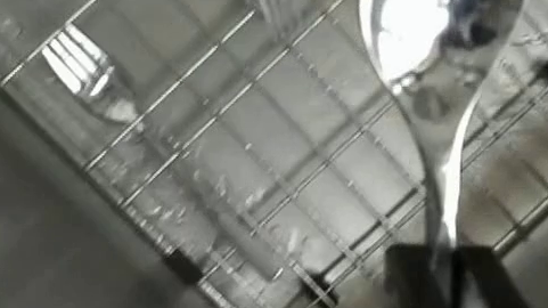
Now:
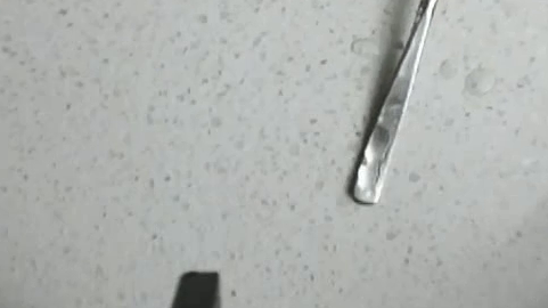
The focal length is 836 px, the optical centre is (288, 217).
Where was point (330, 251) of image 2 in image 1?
out of view
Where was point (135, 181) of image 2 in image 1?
out of view
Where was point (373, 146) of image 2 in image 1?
out of view
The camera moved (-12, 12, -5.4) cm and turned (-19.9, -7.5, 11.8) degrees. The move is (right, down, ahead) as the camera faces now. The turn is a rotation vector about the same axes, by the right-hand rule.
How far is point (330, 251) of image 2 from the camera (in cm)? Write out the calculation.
In image 1: out of view, so can't triangulate
Depth by eye ≈ 38.4 cm
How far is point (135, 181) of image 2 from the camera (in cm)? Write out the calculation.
In image 1: out of view, so can't triangulate
Depth by eye ≈ 36.5 cm
